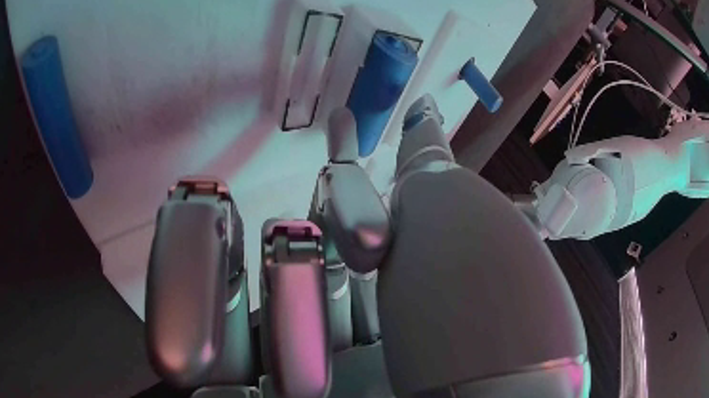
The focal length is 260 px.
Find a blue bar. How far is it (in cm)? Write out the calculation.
Location: (380, 79)
Edge pixels: (353, 83), (397, 101)
Apparent span = √((397 − 353)² + (101 − 83)²) = 48 px
Physical span ≈ 2.5 cm
Depth = focal length × physical span ÷ apparent span = 260 × 2.5 ÷ 48 = 13.5 cm
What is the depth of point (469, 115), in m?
0.355
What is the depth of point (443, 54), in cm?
19.0
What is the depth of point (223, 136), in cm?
11.3
